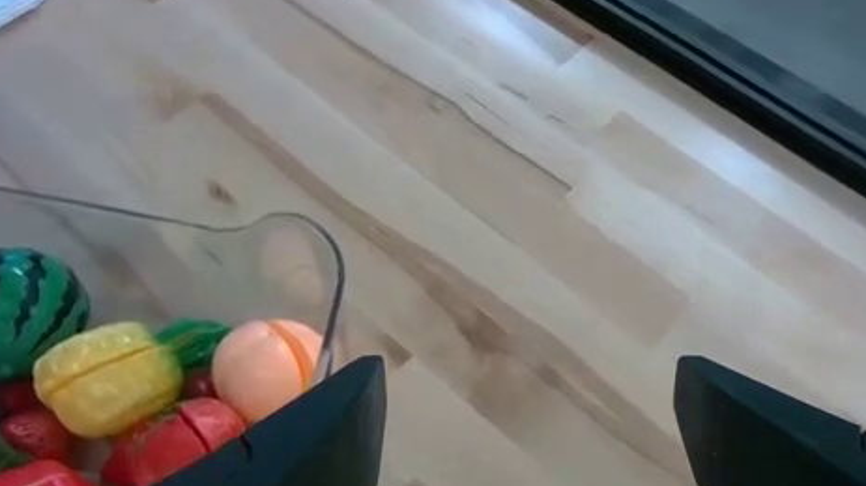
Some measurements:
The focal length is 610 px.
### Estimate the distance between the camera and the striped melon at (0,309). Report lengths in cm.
25.8 cm or so.

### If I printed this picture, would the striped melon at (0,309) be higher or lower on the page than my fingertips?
In the picture, the striped melon at (0,309) appears higher than the fingertips.

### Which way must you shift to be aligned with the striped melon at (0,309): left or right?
left

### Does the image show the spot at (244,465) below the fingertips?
Yes.

